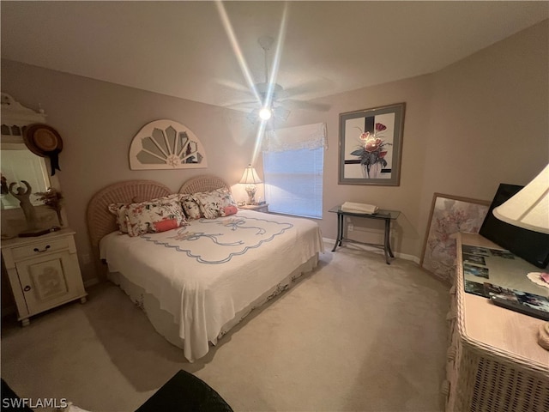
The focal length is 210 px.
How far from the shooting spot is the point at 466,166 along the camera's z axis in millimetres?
2209

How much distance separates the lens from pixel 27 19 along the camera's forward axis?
1.46 m

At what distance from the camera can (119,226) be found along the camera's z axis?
2.61 meters

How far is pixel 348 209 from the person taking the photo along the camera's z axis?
317 cm

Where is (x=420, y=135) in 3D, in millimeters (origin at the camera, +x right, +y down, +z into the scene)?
(1860, -900, 2719)

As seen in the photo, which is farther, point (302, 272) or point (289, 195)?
point (289, 195)

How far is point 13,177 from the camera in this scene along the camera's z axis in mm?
2041

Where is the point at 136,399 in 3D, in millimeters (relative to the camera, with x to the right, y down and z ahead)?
(-856, 1203, 1330)

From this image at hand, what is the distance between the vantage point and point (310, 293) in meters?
2.34

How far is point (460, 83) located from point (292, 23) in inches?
74.4

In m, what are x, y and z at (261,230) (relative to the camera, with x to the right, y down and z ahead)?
(-0.15, 0.28, 2.47)

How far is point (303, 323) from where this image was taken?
192 centimetres

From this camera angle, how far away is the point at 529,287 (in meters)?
1.10

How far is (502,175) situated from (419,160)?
37.7 inches

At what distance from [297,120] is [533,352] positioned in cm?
362

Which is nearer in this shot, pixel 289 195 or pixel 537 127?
pixel 537 127

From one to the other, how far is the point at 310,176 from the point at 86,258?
337cm

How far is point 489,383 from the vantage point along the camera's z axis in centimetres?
80

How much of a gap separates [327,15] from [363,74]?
1.26 m

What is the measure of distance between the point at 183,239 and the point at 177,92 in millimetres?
2079

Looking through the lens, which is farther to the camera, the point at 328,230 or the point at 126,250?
the point at 328,230

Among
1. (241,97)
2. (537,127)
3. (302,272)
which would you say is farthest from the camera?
(241,97)

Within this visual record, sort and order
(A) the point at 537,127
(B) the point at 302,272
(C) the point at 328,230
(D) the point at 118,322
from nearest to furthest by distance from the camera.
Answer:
(A) the point at 537,127 < (D) the point at 118,322 < (B) the point at 302,272 < (C) the point at 328,230
